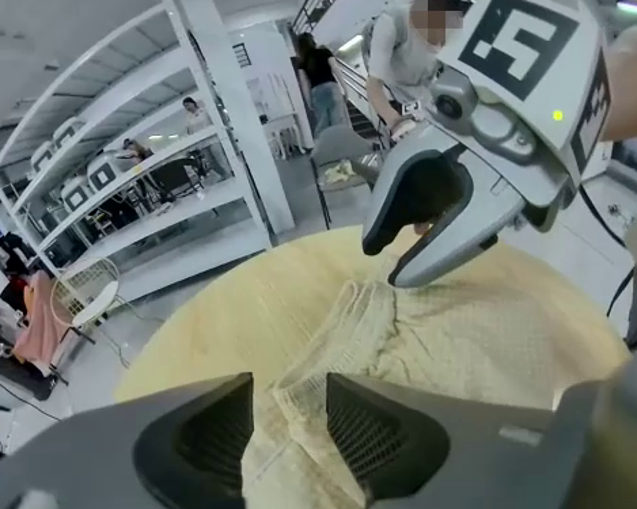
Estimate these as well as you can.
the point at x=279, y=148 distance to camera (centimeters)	367
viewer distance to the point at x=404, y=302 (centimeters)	20
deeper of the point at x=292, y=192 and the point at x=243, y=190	point at x=292, y=192
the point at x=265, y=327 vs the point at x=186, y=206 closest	point at x=265, y=327
